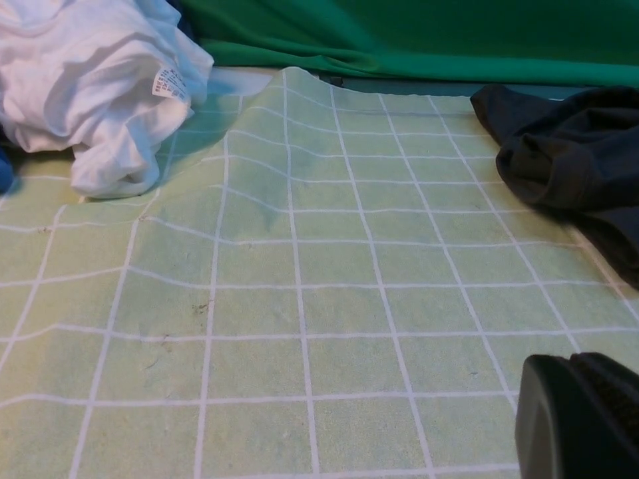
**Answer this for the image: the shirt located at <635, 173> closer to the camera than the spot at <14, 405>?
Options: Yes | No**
No

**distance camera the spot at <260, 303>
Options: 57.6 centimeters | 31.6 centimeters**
31.6 centimeters

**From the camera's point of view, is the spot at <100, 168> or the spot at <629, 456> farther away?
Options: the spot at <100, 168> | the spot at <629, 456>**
the spot at <100, 168>

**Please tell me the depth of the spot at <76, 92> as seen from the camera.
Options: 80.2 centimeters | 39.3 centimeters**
39.3 centimeters

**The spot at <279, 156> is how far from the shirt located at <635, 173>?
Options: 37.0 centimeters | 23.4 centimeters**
23.4 centimeters

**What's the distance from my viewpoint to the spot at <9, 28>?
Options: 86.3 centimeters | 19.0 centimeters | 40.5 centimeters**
40.5 centimeters

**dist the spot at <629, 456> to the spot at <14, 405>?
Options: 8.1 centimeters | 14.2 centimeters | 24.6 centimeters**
24.6 centimeters

